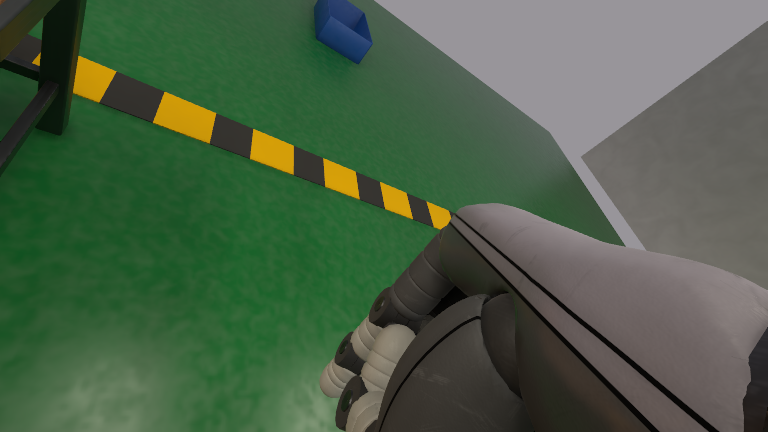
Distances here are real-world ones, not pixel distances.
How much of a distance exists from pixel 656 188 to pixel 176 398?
7503 millimetres

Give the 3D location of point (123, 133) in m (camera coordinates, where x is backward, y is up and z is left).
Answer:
(-1.393, 0.313, 0.988)

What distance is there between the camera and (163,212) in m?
1.308

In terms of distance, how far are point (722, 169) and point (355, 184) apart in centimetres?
645.0

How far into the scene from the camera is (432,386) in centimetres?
7.4

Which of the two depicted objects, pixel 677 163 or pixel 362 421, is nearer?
pixel 362 421

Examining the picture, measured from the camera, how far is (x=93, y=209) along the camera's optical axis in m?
1.169

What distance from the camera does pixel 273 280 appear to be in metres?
1.422

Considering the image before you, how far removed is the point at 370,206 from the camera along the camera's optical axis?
6.860 feet

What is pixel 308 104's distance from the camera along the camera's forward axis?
2.316 metres

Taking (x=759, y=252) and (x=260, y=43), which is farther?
(x=759, y=252)

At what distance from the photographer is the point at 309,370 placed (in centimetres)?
129.9

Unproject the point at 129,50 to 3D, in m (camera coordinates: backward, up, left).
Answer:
(-1.655, 0.746, 1.147)

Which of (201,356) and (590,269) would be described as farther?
(201,356)

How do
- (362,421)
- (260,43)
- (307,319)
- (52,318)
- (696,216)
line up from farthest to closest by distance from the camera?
(696,216) → (260,43) → (307,319) → (52,318) → (362,421)

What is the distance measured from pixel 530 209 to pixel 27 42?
3.738 metres

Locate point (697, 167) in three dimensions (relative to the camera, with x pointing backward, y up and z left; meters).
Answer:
(-5.911, 0.780, -5.044)

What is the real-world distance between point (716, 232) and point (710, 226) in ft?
0.388

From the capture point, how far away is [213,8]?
7.502 feet

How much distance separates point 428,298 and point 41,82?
57.93 inches

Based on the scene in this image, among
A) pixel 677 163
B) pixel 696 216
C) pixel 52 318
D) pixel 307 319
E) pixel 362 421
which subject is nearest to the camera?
pixel 362 421

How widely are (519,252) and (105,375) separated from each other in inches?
48.01

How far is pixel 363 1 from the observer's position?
441.8 centimetres
